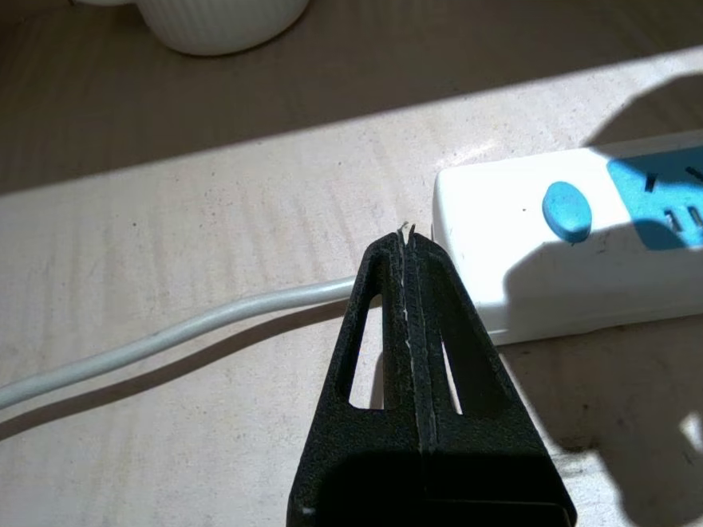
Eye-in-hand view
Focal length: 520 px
between pixel (701, 269) and pixel (206, 477) which is further from camera -> Between pixel (701, 269) and pixel (206, 477), the more distant from the lens is pixel (206, 477).
Taking depth into account, what's the distance between the blue button @ (566, 211) and the strip @ (566, 279)? (Unit: inches) -> The Euclidean distance from the blue button @ (566, 211) to the strip @ (566, 279) measures 0.7 in.
If I'm looking through this camera, how far away is the blue button @ (566, 211)? (Unit: inches) -> In camera coordinates, the blue button @ (566, 211) has a depth of 5.4 in.
